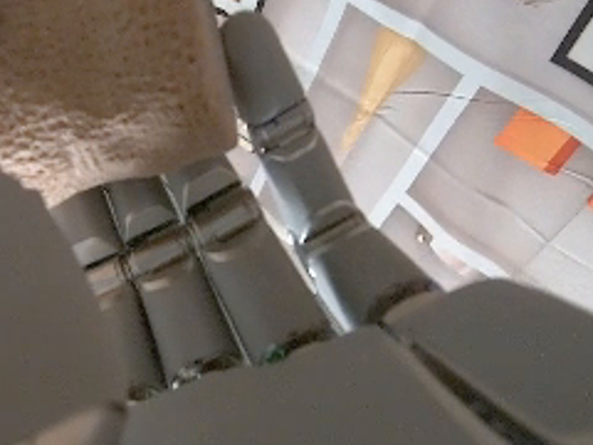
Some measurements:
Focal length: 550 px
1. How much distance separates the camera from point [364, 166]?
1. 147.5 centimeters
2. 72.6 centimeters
2
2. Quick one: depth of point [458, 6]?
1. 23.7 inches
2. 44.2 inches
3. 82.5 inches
1
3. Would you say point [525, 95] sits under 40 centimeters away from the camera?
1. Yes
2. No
2
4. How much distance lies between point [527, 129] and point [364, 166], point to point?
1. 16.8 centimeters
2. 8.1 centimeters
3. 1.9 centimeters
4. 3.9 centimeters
1
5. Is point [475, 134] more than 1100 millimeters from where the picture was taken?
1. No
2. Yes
1
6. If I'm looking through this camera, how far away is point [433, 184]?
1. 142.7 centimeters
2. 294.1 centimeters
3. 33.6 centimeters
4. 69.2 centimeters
4
